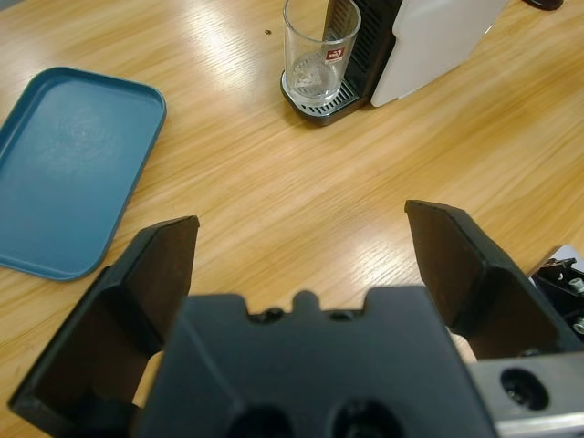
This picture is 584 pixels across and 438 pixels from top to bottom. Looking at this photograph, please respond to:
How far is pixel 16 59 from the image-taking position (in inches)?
13.00

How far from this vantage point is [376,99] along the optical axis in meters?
0.335

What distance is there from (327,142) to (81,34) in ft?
1.177

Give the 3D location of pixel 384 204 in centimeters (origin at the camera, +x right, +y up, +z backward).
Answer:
(10.3, 3.8, -32.1)

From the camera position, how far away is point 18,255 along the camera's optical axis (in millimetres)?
269

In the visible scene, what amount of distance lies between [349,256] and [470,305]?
0.728 feet

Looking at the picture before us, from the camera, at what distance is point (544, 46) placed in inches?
16.60

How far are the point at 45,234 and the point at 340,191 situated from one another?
0.320m

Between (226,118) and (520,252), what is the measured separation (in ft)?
1.279

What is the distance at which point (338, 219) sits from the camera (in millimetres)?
312

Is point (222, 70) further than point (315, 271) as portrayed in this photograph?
Yes

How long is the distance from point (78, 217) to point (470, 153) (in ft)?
1.541

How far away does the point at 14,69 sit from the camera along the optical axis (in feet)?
1.069

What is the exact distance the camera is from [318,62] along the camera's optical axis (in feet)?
0.860

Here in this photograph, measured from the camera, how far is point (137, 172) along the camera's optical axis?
0.964 feet

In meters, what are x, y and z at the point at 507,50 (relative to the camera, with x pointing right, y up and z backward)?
(0.325, 0.288, -0.409)

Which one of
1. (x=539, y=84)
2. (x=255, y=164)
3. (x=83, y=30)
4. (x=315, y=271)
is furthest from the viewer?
(x=539, y=84)

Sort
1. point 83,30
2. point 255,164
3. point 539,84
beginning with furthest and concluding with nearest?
1. point 539,84
2. point 83,30
3. point 255,164

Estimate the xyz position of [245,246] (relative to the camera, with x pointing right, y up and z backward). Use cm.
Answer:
(-5.7, -1.1, -29.4)

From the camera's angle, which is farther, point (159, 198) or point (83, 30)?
point (83, 30)

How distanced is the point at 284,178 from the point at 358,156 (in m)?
0.097

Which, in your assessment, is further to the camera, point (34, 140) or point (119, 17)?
point (119, 17)

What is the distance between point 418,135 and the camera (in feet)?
1.154
